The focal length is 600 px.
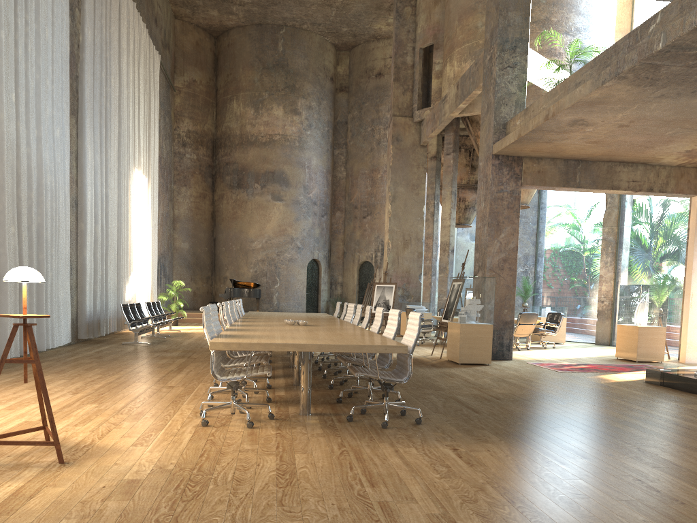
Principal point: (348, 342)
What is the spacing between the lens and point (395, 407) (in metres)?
5.56

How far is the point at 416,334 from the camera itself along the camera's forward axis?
5352 millimetres

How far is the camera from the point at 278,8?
72.1ft

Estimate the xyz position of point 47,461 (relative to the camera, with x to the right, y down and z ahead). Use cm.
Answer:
(-199, 79, 397)

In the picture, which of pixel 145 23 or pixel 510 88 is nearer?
pixel 510 88

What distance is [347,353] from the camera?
7144 millimetres

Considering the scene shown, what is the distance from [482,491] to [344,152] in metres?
24.1

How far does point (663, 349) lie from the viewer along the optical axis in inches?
469

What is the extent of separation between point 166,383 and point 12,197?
157 inches

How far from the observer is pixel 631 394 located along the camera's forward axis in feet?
25.2

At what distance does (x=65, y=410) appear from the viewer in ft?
18.4

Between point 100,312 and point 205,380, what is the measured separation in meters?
6.81

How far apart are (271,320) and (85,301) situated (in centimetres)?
570

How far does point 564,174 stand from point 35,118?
9293 mm

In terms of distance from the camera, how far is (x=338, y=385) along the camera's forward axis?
7.71 m

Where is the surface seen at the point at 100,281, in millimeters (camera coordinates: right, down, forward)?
(-5465, -1340, 13177)

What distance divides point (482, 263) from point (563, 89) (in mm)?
3463

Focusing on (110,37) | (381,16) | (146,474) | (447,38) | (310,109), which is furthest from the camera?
(310,109)

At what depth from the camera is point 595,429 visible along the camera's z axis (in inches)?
217

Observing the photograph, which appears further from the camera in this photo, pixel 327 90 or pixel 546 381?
pixel 327 90

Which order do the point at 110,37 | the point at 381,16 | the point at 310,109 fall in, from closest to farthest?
1. the point at 110,37
2. the point at 381,16
3. the point at 310,109

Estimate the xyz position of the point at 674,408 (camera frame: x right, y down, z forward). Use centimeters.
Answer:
(367, 75, 672)
